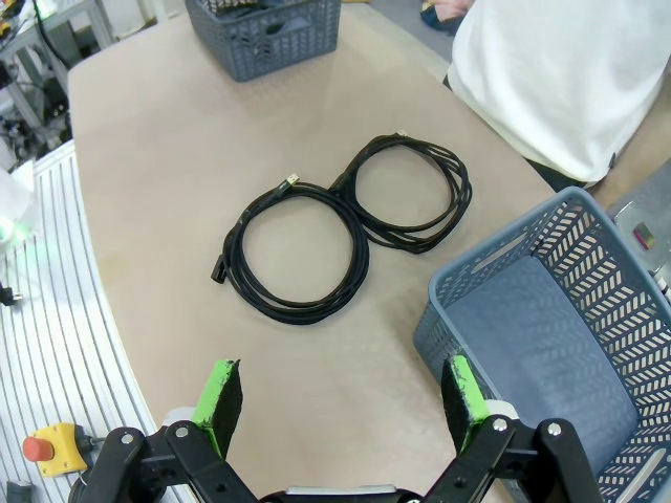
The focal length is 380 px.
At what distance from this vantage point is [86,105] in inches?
22.40

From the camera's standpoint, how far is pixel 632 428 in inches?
13.12

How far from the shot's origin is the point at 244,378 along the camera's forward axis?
14.71 inches

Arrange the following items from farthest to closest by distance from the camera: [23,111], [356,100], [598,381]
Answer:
1. [23,111]
2. [356,100]
3. [598,381]

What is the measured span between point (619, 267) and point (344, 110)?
43.3cm

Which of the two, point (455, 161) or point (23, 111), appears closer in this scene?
point (455, 161)

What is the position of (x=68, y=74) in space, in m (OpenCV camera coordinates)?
(-0.603, -0.418, 0.628)

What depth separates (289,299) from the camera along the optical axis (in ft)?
1.351

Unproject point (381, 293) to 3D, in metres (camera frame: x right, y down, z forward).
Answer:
(0.050, 0.037, 0.417)

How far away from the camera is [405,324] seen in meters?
0.402

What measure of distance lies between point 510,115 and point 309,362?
43.9cm

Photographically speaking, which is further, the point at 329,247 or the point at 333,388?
the point at 329,247

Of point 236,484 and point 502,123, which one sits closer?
point 236,484

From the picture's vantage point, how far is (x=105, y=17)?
1108 millimetres

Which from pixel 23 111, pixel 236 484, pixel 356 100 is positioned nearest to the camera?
pixel 236 484

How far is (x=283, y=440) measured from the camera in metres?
0.346

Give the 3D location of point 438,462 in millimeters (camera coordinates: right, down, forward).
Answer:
(104, 205, 336)

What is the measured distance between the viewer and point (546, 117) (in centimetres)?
45.1

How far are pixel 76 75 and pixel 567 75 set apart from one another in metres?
0.923

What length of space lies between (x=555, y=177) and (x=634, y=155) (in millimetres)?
143

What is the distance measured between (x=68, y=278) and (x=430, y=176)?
0.624 m

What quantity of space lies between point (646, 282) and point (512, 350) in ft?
0.556

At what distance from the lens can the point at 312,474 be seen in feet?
1.089
